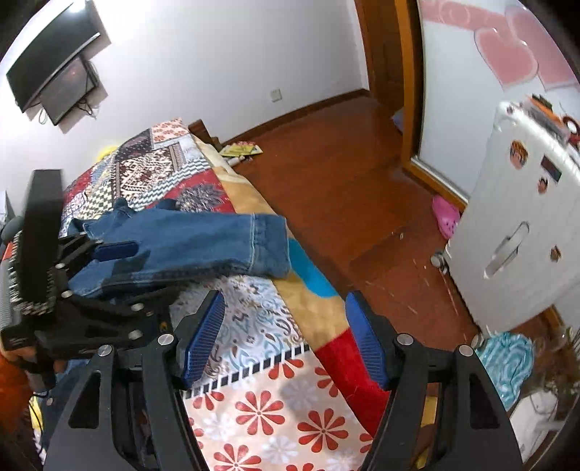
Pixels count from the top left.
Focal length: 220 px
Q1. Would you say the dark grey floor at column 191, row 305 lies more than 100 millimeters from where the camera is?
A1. I can't find the dark grey floor in this picture.

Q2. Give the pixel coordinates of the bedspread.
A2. column 275, row 405

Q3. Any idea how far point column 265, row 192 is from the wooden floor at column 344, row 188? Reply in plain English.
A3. Straight-line distance, point column 265, row 192 to the wooden floor at column 344, row 188: 413 millimeters.

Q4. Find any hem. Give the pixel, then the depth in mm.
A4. column 268, row 242, 255 millimeters

